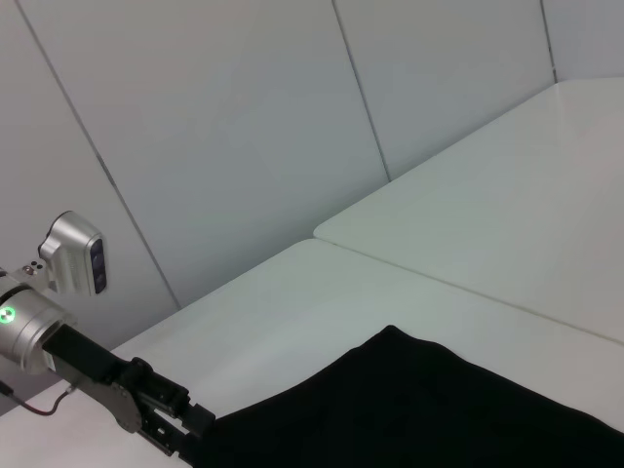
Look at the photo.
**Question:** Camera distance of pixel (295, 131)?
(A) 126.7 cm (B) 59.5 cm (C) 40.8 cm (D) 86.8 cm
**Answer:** D

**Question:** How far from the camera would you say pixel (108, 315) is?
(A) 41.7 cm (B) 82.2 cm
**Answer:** B

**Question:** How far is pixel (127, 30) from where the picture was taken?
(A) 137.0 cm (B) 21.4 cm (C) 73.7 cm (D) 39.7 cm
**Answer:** C

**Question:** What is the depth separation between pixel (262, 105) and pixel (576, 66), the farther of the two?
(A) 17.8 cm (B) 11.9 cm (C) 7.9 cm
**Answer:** A

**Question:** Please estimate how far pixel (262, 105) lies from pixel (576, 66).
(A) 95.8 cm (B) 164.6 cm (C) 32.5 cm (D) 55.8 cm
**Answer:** D

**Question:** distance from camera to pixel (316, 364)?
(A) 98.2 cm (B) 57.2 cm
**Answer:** B

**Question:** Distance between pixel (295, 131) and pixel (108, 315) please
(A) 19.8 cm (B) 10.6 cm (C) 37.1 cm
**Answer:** C

